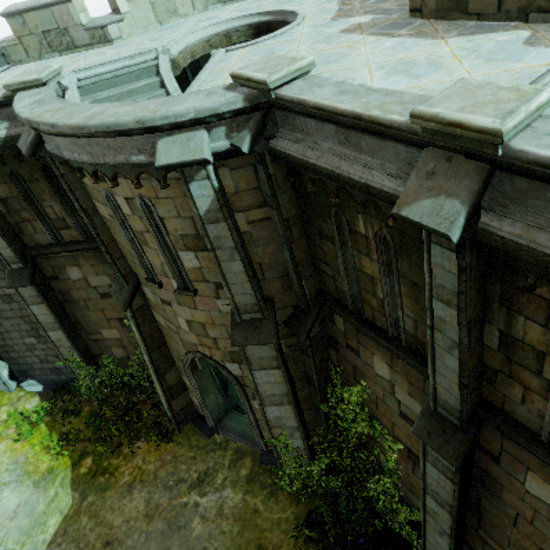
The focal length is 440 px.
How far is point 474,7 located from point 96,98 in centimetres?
835

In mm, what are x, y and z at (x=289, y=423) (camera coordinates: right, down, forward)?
(377, 3469, 11229)

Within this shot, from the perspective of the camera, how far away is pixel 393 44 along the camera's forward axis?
6.84 meters

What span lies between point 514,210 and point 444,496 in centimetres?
617

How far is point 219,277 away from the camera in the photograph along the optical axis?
30.7 ft

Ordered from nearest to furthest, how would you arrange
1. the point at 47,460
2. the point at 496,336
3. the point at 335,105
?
the point at 335,105 < the point at 496,336 < the point at 47,460

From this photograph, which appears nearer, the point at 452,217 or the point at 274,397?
the point at 452,217

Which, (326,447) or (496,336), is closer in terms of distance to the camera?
(496,336)

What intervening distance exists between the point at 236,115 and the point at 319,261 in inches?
135

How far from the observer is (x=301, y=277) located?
349 inches

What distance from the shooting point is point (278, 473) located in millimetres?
13235

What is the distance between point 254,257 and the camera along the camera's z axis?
8818mm

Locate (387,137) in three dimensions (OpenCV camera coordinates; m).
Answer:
(1.30, -1.58, 4.85)

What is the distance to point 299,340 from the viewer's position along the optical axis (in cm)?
1024

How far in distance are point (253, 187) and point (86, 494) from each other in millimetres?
11279

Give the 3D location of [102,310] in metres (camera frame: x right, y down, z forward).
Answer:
(-5.51, 1.03, 14.85)

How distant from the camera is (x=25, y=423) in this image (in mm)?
16258

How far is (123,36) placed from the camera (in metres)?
12.5

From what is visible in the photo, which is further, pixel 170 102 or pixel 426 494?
pixel 426 494

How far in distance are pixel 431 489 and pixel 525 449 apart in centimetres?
248

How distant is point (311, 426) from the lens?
1234cm

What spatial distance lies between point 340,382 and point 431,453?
300 cm

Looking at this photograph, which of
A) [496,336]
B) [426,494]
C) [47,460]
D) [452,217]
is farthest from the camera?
[47,460]
